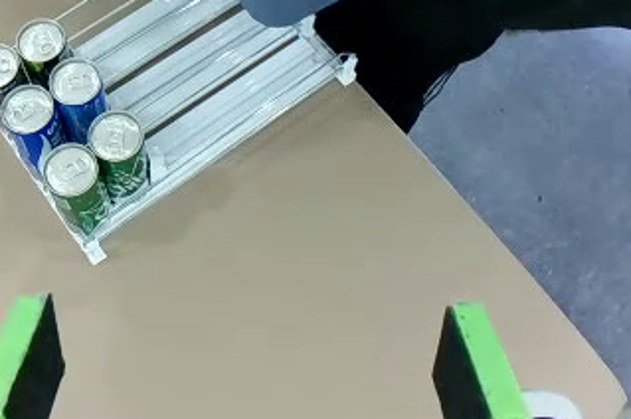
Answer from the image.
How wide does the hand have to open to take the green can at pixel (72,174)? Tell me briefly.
Something like 4.7 centimetres.
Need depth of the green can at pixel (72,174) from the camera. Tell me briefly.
Close to 63.7 centimetres.
